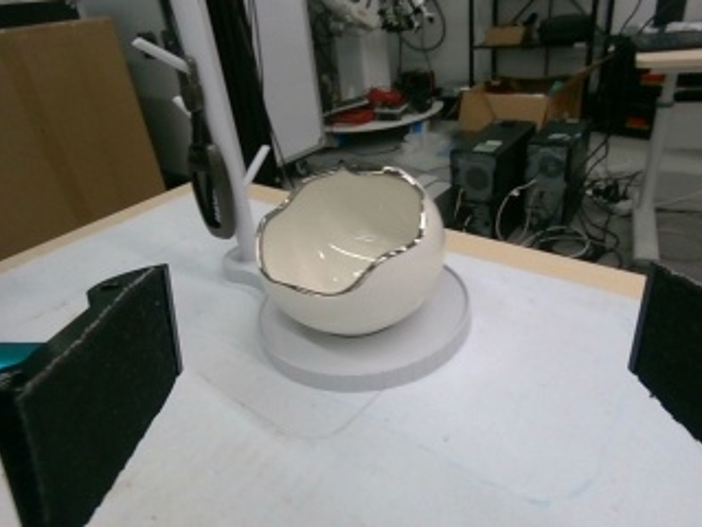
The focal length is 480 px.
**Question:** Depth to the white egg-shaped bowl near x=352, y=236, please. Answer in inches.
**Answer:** roughly 15.5 inches

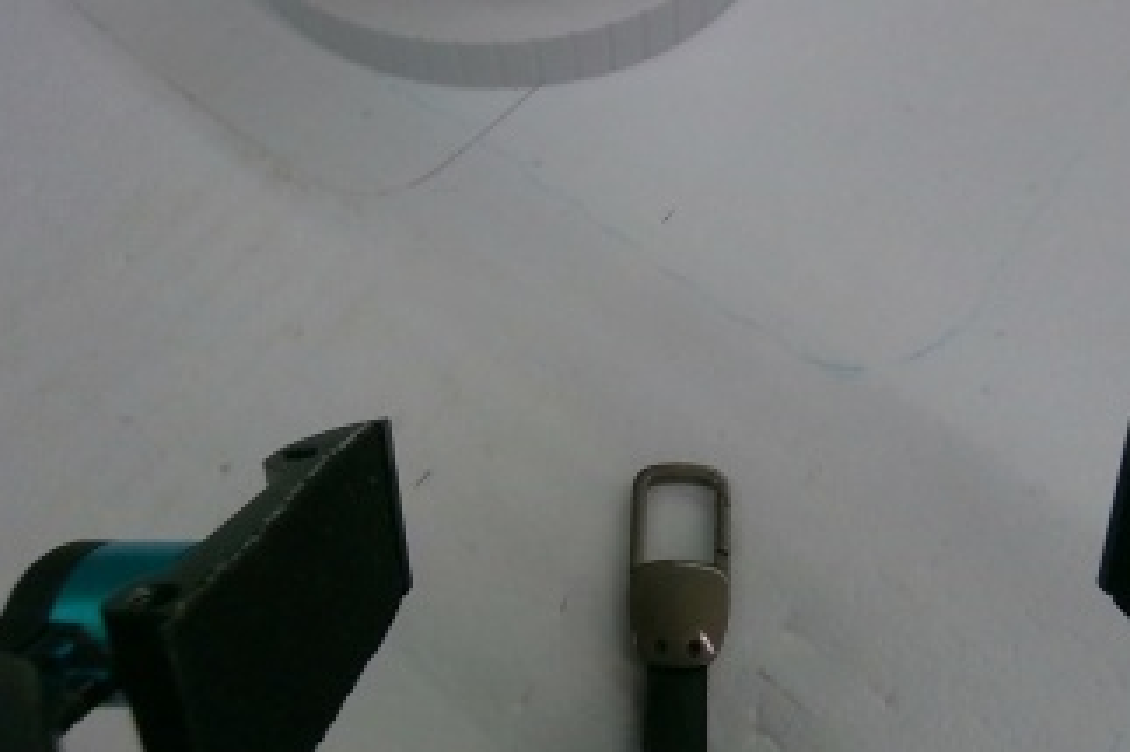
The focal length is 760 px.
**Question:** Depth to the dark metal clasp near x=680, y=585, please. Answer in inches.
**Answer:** roughly 6.0 inches

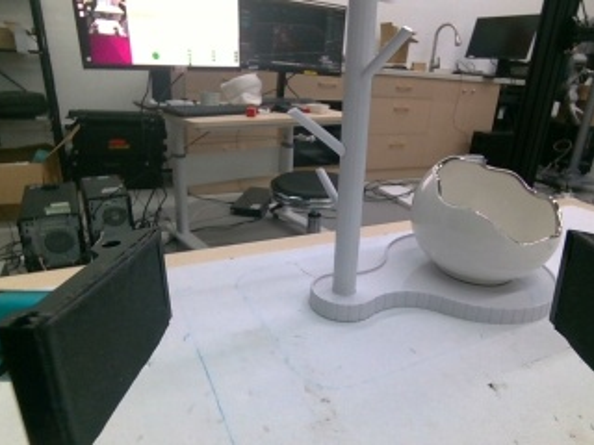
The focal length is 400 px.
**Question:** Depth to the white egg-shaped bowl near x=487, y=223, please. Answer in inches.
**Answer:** roughly 12.8 inches

